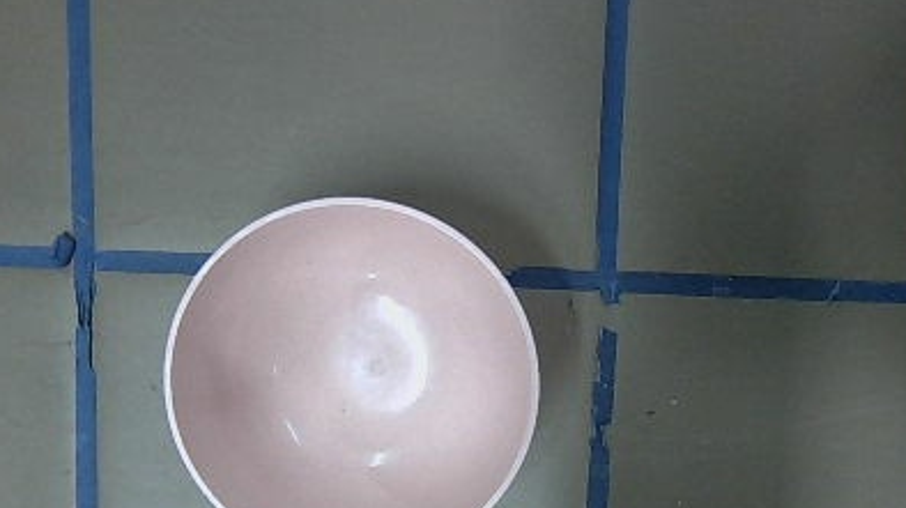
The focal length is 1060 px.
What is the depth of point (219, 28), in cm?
47.1
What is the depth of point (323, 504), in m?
0.469
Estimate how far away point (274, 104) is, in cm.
47.5
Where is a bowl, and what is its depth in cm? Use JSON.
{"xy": [355, 385], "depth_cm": 48.8}
